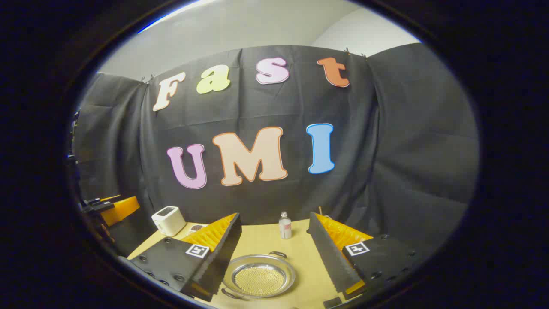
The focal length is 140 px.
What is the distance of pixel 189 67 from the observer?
604 mm

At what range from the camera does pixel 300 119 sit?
28.93 inches

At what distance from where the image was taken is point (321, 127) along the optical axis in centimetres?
74.7

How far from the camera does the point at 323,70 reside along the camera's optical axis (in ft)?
2.311

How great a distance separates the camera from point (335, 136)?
763mm

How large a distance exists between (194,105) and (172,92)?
27.2cm

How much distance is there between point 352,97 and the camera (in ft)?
2.430

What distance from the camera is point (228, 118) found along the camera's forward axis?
0.703m

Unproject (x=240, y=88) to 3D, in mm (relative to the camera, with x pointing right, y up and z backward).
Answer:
(-196, 454, -687)

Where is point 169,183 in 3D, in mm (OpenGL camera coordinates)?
(-717, -196, -719)

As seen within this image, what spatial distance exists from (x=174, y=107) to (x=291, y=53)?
0.873 metres

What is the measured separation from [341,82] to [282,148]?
66.5 centimetres

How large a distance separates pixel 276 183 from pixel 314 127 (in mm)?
419

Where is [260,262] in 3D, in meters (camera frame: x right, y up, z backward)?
(-0.061, -0.494, -0.415)

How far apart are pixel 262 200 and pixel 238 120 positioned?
21.08 inches

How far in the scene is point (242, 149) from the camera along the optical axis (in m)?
0.727

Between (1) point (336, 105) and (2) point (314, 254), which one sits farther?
(1) point (336, 105)

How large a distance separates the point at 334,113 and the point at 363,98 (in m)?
0.280

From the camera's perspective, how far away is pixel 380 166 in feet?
2.335

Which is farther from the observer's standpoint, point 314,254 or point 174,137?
point 174,137
